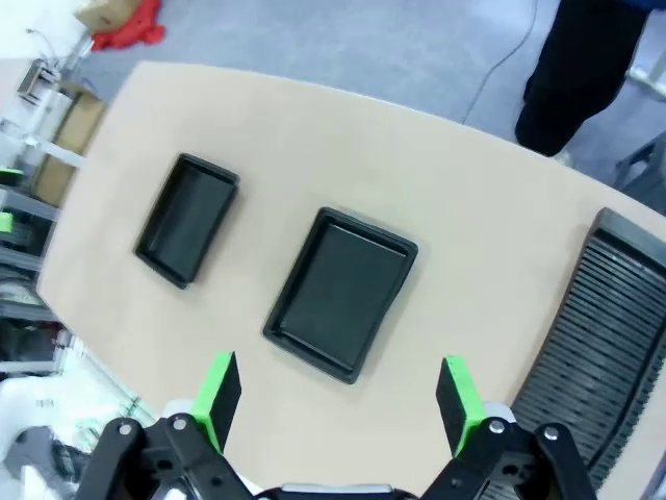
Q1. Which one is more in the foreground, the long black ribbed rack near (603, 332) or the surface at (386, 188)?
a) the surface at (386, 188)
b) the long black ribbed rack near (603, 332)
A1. b

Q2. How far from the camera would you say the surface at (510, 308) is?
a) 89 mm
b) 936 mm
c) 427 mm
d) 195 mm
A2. c

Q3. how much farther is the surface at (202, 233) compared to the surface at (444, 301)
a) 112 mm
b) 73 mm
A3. a

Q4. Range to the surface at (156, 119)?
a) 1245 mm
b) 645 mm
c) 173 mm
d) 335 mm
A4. b

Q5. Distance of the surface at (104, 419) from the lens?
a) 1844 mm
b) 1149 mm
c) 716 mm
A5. c

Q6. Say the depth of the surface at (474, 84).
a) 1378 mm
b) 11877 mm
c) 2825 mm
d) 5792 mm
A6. a

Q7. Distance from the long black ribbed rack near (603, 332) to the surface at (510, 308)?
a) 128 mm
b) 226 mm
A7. a

